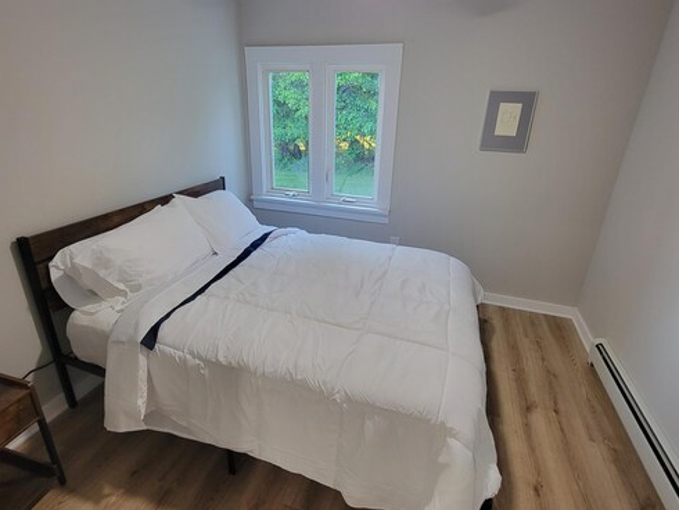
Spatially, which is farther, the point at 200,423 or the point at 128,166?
the point at 128,166

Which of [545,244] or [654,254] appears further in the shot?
[545,244]

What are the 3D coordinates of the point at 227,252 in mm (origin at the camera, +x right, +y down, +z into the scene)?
(-728, -23, 2229)

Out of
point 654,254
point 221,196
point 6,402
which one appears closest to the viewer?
point 6,402

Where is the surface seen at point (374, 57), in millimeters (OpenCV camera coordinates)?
(264, -1527, 2610)

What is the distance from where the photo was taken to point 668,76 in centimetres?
204

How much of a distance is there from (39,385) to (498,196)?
124 inches

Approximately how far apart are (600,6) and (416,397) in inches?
103

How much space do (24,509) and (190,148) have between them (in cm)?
213

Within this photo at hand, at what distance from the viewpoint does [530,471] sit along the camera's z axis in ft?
5.73

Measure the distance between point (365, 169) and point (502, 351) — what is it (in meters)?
1.78

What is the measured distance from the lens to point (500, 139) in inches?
102

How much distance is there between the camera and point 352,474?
1.35 metres

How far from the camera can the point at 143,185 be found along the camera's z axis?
2.16m

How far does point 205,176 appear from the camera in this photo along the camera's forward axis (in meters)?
2.75

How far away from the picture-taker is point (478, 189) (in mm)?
2780

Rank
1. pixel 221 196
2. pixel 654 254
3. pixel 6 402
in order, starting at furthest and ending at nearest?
pixel 221 196, pixel 654 254, pixel 6 402

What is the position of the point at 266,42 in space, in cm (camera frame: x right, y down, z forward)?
(-62, -179, 280)

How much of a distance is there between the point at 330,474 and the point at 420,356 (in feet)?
1.84

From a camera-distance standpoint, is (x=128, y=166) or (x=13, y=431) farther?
(x=128, y=166)

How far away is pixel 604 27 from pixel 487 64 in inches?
26.9

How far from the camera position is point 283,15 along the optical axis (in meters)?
2.69

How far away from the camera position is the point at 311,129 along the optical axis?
9.88 feet
